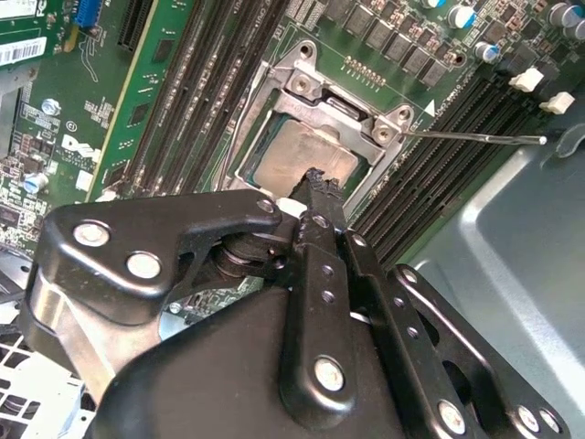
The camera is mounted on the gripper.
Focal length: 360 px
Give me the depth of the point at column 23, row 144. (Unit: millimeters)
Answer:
182 millimeters
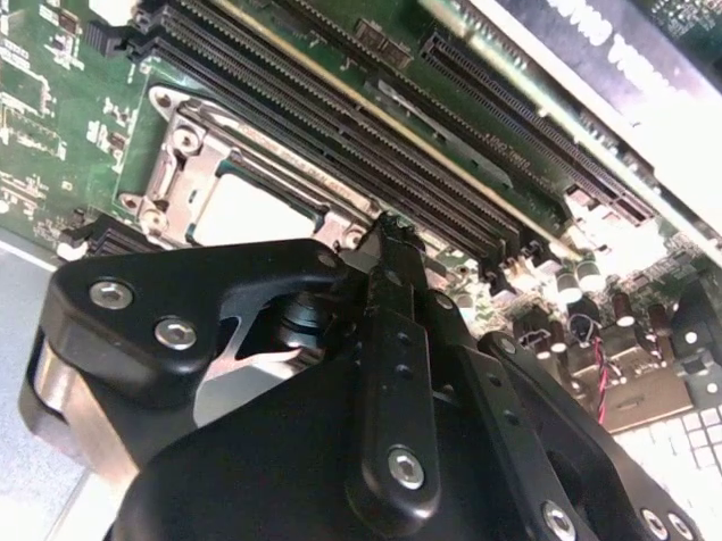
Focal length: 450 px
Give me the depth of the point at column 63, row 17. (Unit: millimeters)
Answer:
134 millimeters
